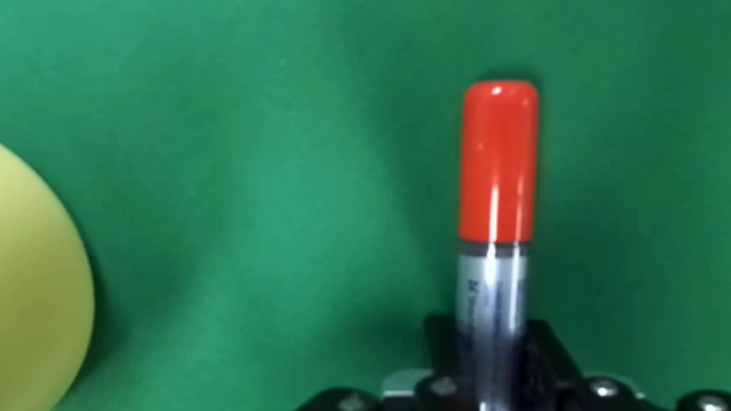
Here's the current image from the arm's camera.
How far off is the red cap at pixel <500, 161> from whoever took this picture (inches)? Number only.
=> 5.9
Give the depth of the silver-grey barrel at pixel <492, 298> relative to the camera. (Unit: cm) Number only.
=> 15.5
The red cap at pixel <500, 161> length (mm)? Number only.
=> 37
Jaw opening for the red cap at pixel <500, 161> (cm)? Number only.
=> 1.8
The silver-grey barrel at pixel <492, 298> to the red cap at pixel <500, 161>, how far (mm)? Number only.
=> 32
